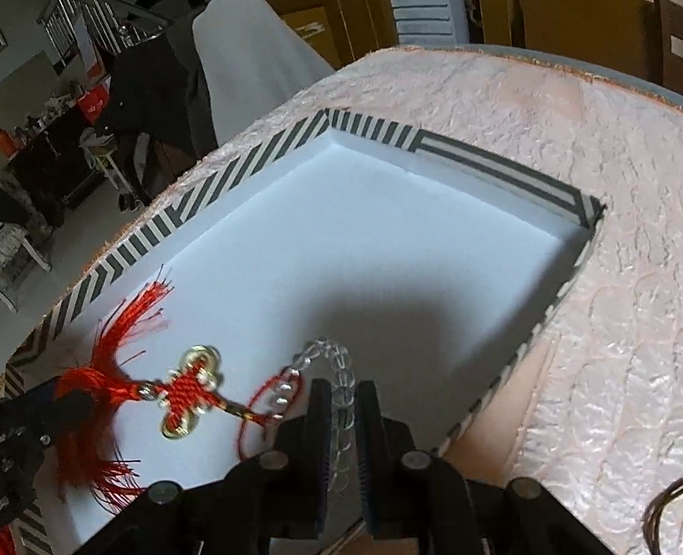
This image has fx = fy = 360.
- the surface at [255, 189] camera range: 26.8 cm
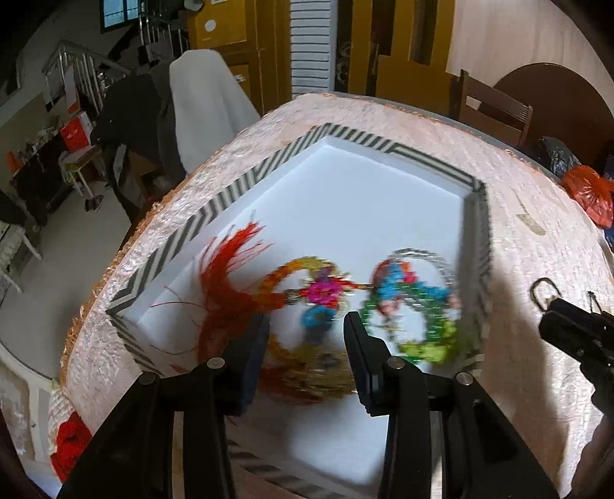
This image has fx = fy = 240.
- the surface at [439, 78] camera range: 64.6 cm
